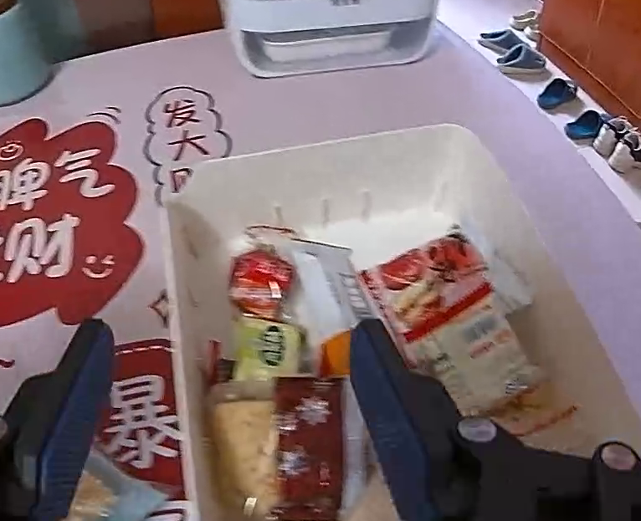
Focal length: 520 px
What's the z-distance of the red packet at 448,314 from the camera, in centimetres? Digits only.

32.5

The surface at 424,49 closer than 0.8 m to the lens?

Yes.

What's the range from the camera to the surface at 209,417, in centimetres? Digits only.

27.4

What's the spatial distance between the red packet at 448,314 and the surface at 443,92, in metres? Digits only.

0.326

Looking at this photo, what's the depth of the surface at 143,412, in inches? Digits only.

12.5

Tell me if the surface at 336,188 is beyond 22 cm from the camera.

Yes.

